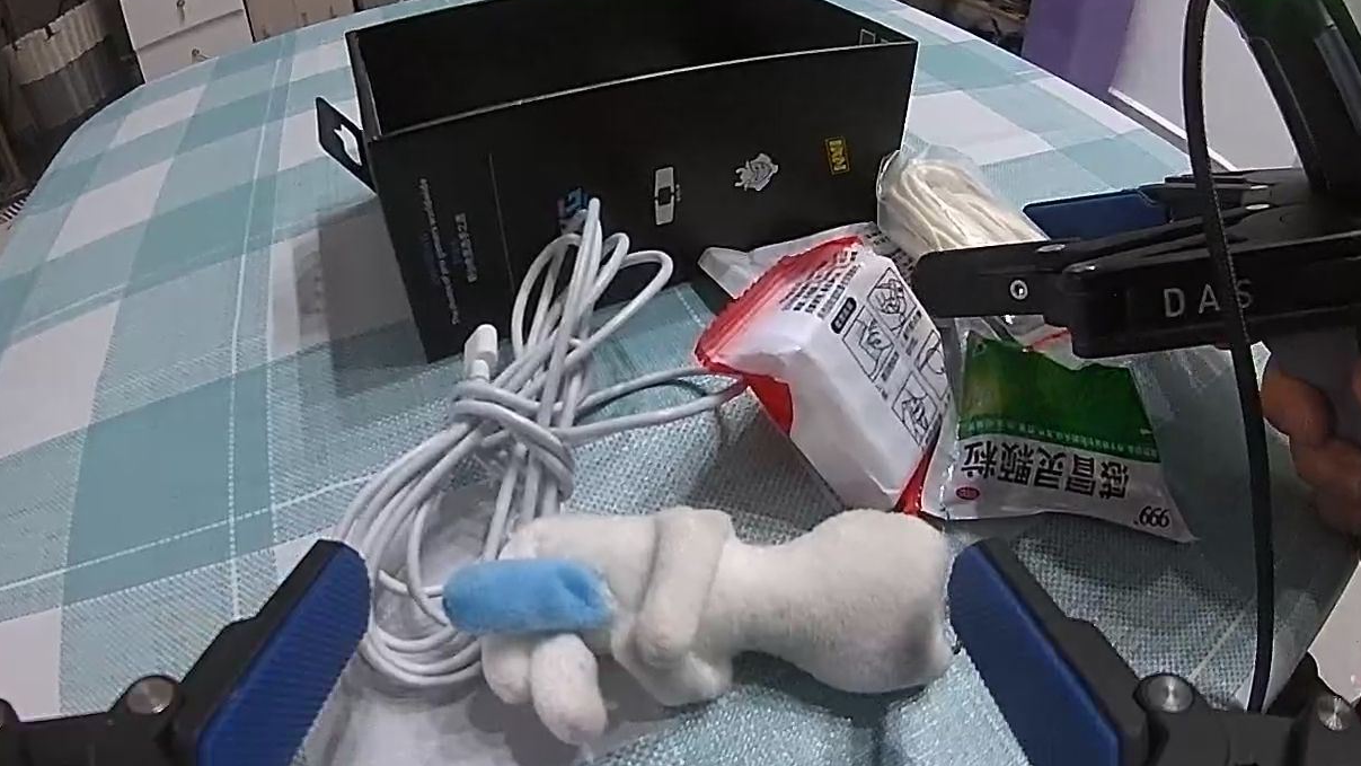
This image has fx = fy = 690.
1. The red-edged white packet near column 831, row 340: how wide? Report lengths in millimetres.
approximately 58 millimetres
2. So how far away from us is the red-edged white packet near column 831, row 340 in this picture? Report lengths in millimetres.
approximately 146 millimetres
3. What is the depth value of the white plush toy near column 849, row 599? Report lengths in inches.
approximately 4.8 inches
